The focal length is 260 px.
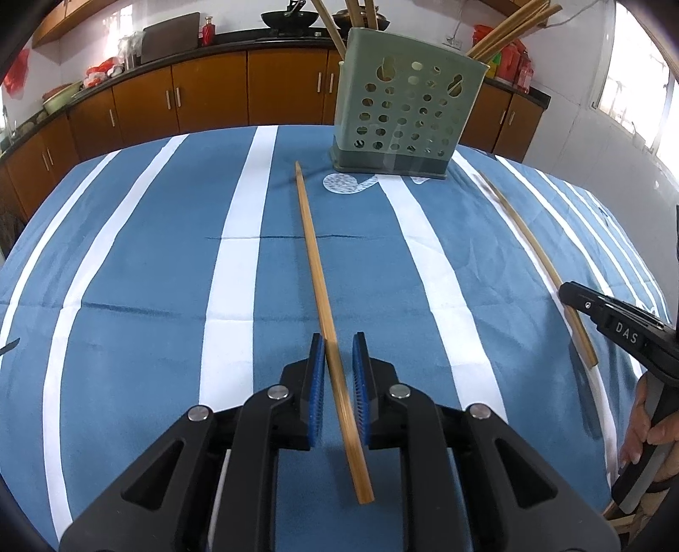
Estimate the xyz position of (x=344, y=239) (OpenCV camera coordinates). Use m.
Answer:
(0.004, -0.025, 0.181)

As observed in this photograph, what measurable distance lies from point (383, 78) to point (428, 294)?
0.581 feet

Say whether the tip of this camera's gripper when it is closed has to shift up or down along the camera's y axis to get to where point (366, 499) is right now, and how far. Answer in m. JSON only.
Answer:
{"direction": "down", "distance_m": 0.061}

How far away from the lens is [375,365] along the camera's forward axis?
0.298 ft

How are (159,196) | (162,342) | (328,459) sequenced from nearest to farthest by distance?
1. (328,459)
2. (162,342)
3. (159,196)

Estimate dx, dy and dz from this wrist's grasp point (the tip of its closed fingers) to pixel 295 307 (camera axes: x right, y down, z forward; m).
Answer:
(-0.024, -0.017, 0.013)

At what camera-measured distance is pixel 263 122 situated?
113.1cm

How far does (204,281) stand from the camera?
0.146 meters

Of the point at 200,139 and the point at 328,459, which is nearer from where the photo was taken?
the point at 328,459

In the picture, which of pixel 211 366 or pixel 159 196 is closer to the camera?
pixel 211 366

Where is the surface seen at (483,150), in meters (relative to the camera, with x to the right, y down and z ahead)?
(0.986, -0.853, 1.429)

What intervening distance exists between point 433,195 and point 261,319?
197 mm

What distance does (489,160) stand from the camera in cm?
34.8

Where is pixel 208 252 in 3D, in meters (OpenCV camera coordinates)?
(-0.087, -0.015, 0.160)

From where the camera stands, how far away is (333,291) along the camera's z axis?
0.153 metres

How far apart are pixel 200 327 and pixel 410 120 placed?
0.238 metres

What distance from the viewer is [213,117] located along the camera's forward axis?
1.032 metres

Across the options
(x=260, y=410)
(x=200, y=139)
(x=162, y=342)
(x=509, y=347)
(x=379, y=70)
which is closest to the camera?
(x=260, y=410)

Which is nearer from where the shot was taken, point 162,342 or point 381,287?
point 162,342

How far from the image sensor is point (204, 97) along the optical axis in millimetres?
929

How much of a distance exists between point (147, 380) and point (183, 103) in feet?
4.556

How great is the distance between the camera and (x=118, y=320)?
0.117 metres

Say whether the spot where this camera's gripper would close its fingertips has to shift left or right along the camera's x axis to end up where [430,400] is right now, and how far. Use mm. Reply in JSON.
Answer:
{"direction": "right", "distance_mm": 27}

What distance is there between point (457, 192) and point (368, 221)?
12.6 cm

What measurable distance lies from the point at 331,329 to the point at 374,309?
0.029 metres

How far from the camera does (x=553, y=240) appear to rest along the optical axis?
229 mm

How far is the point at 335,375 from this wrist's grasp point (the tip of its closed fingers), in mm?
19
